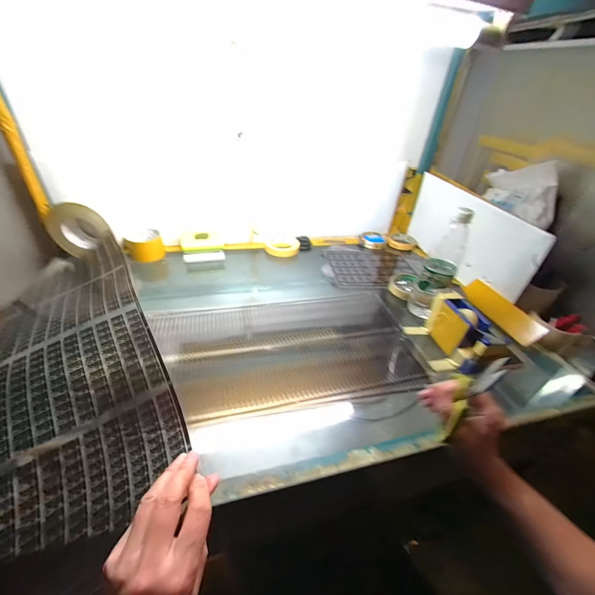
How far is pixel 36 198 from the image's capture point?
0.629 metres

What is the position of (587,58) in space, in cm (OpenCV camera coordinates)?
(65.8, -54.1, 64.3)

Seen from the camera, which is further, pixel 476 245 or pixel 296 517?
pixel 476 245

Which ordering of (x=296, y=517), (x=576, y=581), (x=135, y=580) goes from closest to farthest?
(x=135, y=580) → (x=576, y=581) → (x=296, y=517)

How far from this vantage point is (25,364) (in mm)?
376

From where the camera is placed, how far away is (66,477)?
0.302m

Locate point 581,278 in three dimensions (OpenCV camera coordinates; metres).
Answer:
(0.747, -0.051, 0.747)

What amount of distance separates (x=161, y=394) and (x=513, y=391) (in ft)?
2.409

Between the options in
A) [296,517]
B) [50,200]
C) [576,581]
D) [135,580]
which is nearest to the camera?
[135,580]

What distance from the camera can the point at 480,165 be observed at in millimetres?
923

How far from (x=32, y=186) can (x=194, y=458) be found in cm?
71.0

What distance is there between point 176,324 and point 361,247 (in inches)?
23.89

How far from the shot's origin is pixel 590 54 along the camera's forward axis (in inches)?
25.27

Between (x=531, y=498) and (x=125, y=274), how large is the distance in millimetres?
690

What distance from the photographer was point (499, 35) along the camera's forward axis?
41.3cm

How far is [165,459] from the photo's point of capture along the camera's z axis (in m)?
0.301

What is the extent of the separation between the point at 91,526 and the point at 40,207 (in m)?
0.676

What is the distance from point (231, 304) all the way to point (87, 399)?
61.0 cm

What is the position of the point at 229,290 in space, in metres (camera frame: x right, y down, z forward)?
(-0.223, -0.023, 0.928)

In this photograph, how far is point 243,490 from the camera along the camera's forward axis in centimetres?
32.8

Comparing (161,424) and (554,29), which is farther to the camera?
(554,29)

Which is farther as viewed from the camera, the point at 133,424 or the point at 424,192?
the point at 424,192

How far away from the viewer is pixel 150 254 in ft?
2.384
